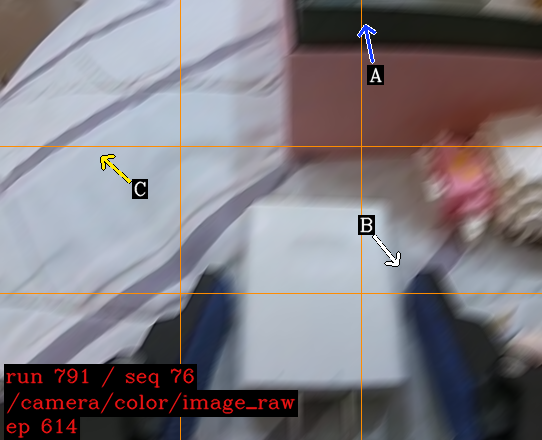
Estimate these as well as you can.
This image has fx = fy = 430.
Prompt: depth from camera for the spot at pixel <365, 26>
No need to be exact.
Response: The depth is 11 centimetres.

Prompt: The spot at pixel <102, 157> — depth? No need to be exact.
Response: Close to 15 centimetres.

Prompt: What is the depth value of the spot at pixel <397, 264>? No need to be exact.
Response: That's 13 centimetres.

